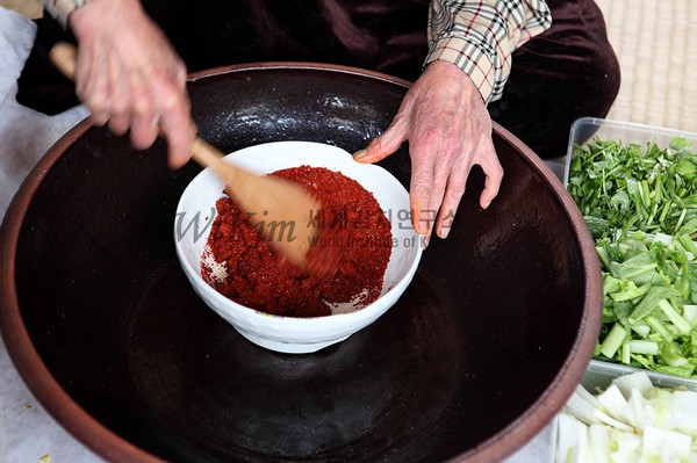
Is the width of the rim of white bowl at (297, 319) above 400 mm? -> No
